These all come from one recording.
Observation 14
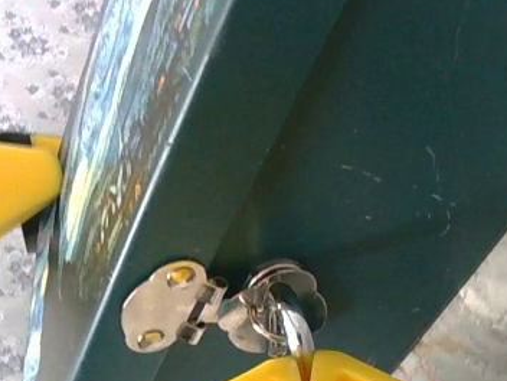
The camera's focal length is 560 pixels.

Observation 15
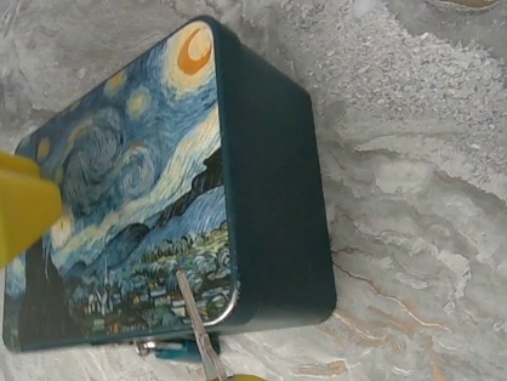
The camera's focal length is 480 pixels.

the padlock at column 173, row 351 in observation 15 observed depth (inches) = 9.9
